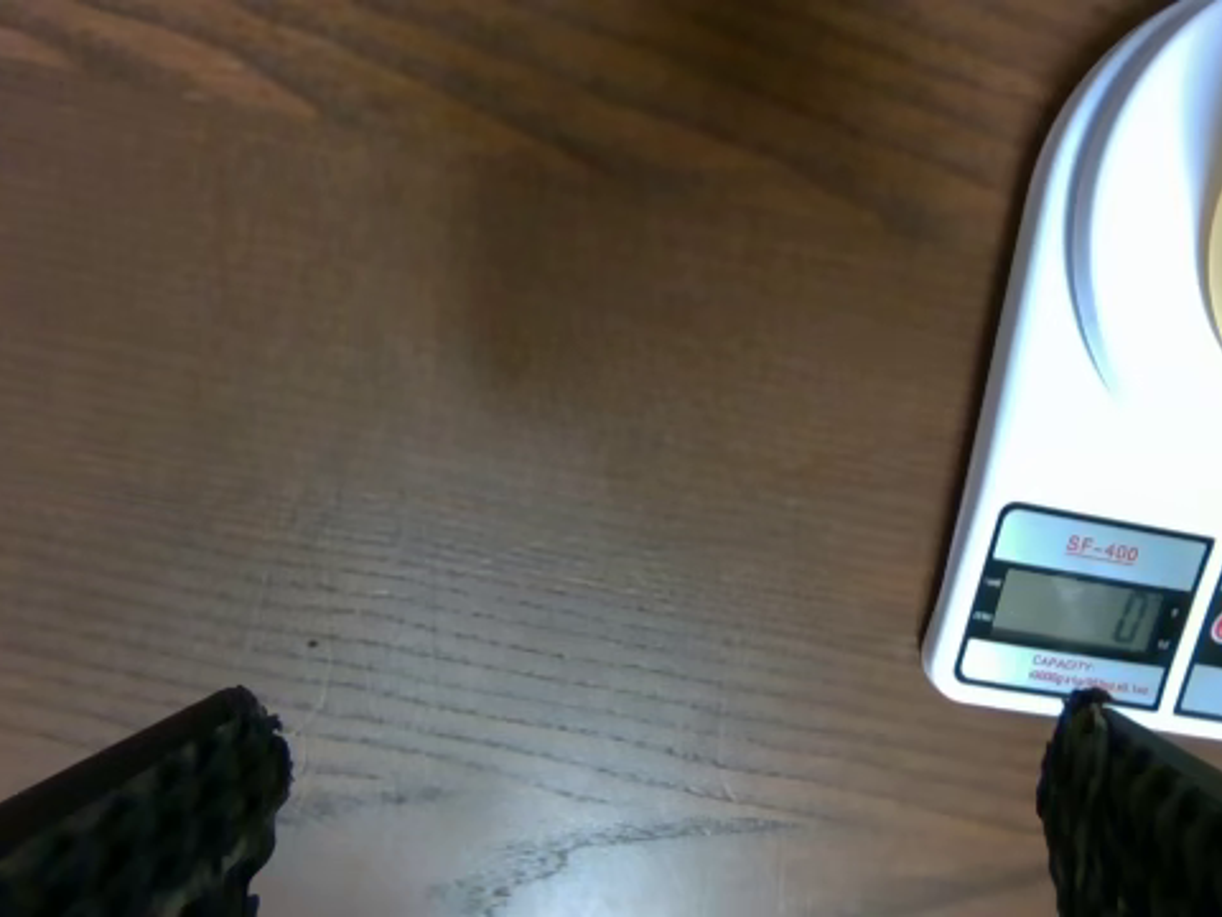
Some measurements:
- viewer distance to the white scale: 24 cm
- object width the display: 2 cm
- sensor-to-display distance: 24 cm
